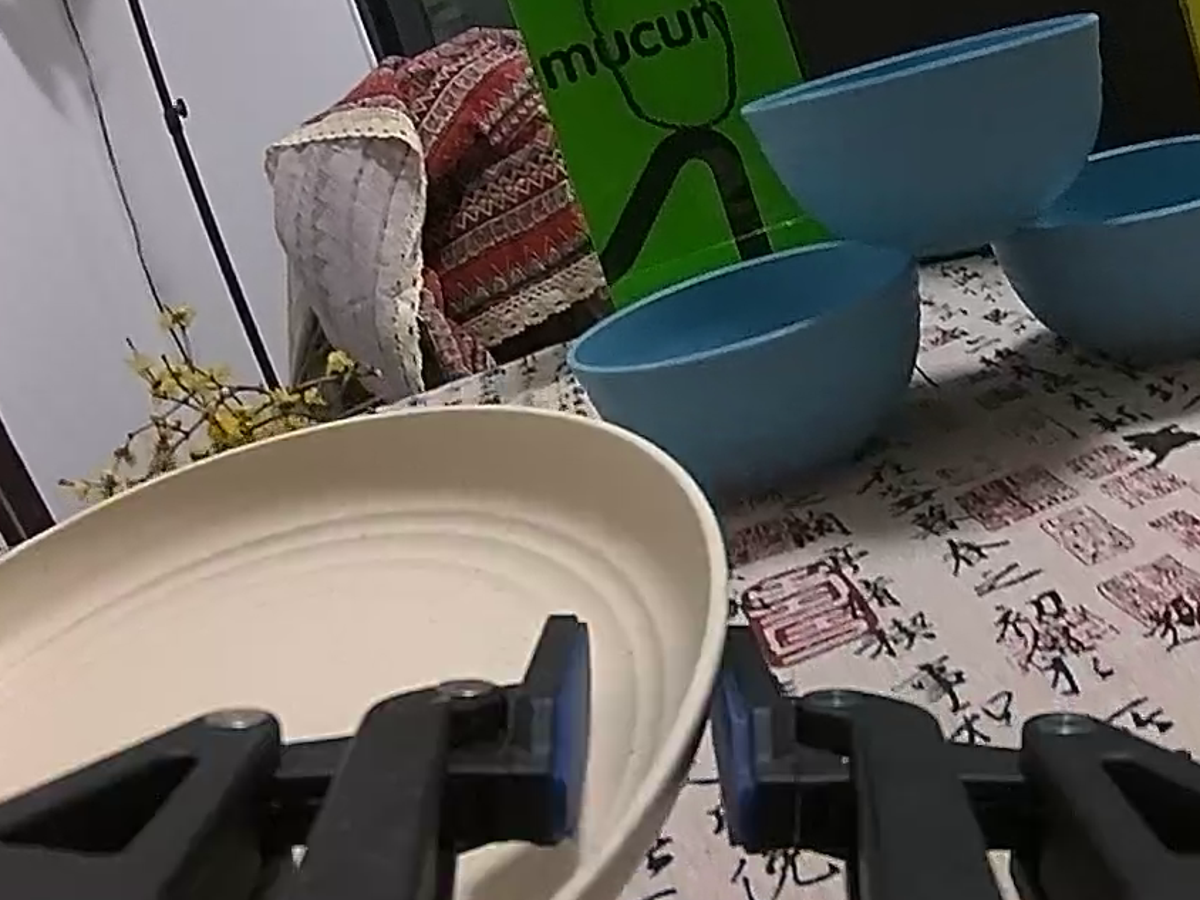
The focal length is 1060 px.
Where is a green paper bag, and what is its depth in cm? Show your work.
Position in the image: (656, 36)
Edge pixels: (559, 140), (797, 63)
Size in the image = sqrt((797 - 559)^2 + (140 - 63)^2) = 250 px
Actual size: about 16.7 cm
Depth = focal length * actual size / size in the image = 1060 * 16.7 / 250 = 70.8 cm
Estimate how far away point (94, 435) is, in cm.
161.5
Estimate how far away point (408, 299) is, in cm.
111.2
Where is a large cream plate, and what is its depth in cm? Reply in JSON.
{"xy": [316, 575], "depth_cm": 20.8}
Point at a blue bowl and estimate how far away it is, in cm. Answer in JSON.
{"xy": [931, 151], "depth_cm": 35.1}
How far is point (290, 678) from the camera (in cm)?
18.4
